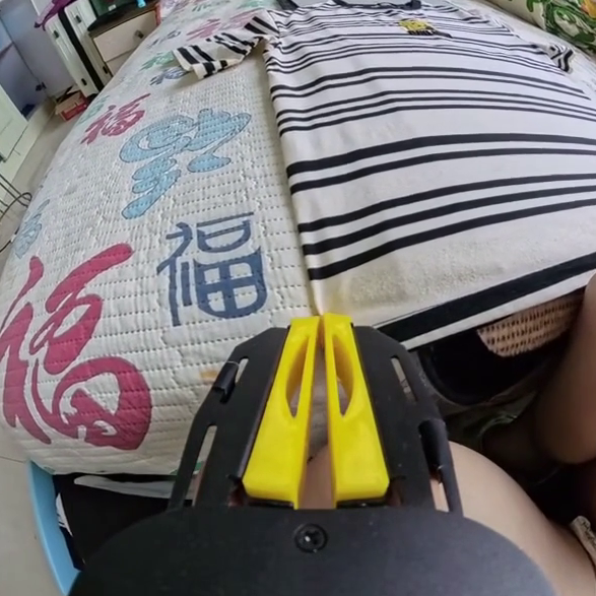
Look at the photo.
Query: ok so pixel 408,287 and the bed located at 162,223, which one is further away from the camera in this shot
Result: Farther: the bed located at 162,223
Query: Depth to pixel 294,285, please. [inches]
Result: Approximately 9.3 inches.
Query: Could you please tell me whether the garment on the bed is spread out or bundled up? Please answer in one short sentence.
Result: The garment is spread out flat.
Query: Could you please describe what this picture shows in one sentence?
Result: A black gripper with yellow fingers is held in front of a black-and-white striped garment laid out on a bed, whose white quilted cover is decorated with colourful Chinese characters.
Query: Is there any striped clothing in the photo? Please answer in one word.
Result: Yes
